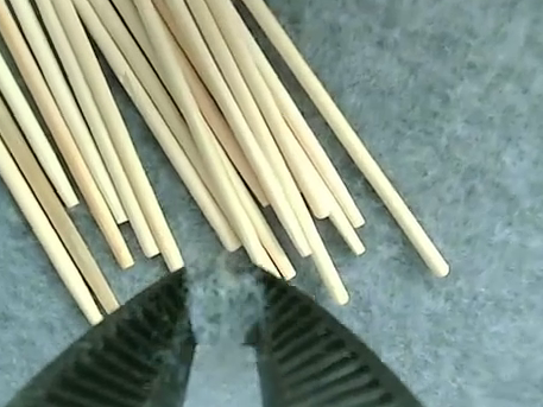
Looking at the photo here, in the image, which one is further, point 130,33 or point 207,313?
point 130,33

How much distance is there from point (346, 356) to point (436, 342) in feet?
0.371

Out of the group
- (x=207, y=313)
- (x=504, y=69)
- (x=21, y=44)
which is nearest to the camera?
(x=207, y=313)

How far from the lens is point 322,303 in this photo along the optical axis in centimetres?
19.1

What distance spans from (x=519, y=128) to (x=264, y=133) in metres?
0.092

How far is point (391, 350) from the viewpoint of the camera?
7.66 inches

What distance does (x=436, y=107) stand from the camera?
0.191 m

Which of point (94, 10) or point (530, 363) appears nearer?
point (94, 10)

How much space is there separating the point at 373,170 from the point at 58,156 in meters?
0.108

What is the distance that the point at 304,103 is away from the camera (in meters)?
0.187

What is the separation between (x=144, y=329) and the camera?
102 millimetres

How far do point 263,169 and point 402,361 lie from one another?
8.5cm

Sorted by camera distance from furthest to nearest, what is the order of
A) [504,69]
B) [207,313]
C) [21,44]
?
[504,69]
[21,44]
[207,313]

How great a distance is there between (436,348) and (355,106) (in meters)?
0.091

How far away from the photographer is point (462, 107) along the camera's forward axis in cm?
19.2

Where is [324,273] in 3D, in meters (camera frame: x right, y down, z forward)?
(0.018, 0.024, 0.186)

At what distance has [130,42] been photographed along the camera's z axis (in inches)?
6.94

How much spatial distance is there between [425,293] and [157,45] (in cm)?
12.7

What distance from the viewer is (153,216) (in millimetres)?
180

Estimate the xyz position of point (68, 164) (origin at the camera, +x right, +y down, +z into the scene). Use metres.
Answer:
(-0.068, -0.013, 0.177)

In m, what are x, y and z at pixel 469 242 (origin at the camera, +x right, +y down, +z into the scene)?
(0.071, 0.014, 0.195)

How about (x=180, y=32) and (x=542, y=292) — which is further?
(x=542, y=292)

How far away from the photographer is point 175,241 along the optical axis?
7.25 inches
